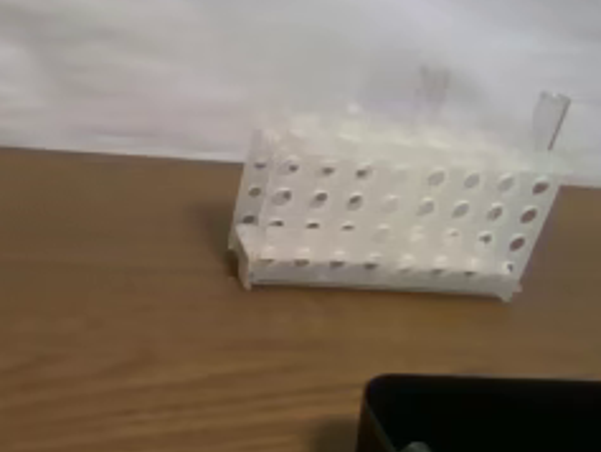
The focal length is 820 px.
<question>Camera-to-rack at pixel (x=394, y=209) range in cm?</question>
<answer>51.1cm</answer>
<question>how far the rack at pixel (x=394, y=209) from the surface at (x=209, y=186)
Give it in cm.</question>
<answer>16.1cm</answer>
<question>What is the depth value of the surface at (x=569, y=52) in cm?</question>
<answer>71.5cm</answer>
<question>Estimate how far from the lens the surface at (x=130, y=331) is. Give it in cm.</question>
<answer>42.8cm</answer>
